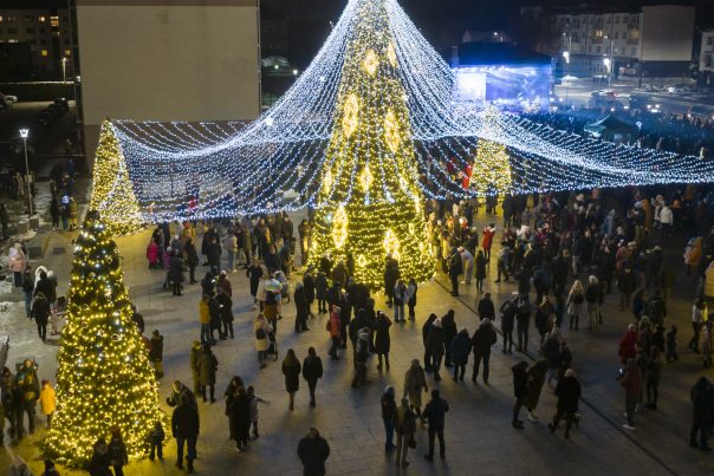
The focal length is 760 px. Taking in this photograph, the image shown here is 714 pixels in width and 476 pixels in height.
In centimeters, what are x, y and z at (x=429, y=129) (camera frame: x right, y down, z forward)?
(305, -458, 3167)

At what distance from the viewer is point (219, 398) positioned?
39.8 ft

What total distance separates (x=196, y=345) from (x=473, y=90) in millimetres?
39768

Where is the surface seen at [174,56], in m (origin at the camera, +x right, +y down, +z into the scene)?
(-8.16, -8.14, 33.48)

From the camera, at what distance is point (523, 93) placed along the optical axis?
51834 mm

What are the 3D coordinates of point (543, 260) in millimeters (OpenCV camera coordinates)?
(4036, 478, 16496)

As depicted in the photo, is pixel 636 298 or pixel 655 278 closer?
pixel 636 298

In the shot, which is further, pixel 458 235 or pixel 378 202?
pixel 458 235

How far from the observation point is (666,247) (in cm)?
2071

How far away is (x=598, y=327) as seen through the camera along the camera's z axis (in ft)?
49.0

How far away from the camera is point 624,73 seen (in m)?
73.0

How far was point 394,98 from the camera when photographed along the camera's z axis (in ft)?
53.7

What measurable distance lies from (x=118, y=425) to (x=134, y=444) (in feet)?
1.19

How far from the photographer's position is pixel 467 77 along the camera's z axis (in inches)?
1919

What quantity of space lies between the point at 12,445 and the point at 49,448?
3.18 ft

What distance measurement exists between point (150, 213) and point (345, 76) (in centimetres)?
822

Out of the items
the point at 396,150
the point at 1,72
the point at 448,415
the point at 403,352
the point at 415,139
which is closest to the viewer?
the point at 448,415

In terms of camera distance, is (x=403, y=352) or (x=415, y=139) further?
(x=415, y=139)

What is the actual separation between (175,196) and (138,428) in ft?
50.9

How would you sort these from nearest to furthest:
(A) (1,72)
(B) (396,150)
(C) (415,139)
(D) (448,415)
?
(D) (448,415) → (B) (396,150) → (C) (415,139) → (A) (1,72)

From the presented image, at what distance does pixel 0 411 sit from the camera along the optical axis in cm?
1064

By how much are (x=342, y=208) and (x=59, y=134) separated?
32.4 meters

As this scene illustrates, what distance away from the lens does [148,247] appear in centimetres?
1882
